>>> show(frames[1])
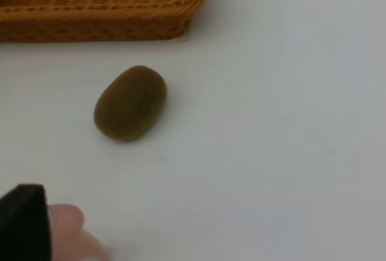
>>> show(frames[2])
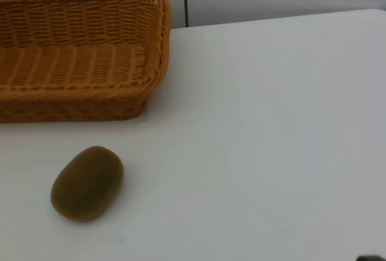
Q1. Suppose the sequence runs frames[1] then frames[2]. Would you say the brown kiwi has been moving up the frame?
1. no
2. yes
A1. 1. no

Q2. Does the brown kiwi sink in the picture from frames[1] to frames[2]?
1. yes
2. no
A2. 1. yes

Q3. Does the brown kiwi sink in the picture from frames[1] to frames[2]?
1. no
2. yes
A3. 2. yes

